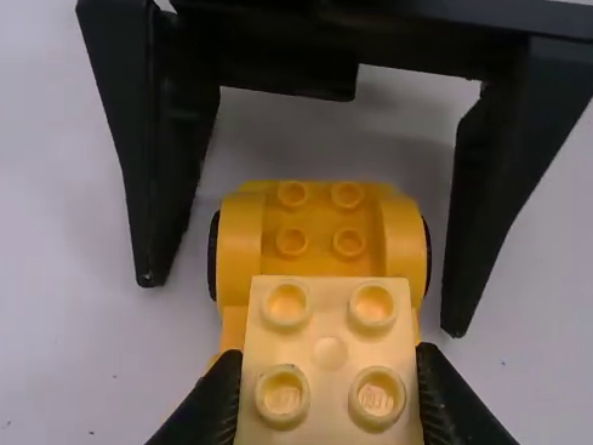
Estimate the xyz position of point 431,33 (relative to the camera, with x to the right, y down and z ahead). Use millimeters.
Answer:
(34, -48, 116)

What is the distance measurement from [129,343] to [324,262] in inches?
2.45

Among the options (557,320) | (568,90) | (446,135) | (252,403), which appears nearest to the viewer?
(252,403)

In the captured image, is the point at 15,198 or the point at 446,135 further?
the point at 446,135

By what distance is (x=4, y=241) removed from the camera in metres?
0.158

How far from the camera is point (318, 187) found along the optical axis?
140 millimetres

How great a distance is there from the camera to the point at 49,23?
0.216 metres

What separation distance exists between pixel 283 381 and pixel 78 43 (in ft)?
0.623

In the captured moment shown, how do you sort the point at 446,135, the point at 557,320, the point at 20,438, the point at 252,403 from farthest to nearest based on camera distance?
the point at 446,135
the point at 557,320
the point at 20,438
the point at 252,403

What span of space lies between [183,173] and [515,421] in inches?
4.82

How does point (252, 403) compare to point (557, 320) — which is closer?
point (252, 403)

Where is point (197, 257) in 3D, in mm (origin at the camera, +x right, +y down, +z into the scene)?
(-32, 11, 157)

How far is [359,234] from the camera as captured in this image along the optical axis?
131mm

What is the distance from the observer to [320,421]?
82 millimetres

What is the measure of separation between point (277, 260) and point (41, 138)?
112 millimetres

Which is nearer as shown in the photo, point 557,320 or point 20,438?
point 20,438

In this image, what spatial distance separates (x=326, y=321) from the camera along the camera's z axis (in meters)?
0.092

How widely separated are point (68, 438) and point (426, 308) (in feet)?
0.350

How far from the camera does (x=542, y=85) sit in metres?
0.106

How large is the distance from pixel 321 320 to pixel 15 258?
0.113m

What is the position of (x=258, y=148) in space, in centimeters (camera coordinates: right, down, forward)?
(-1.4, -2.9, 18.3)

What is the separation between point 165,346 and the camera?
0.142m

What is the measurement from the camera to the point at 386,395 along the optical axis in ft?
0.274
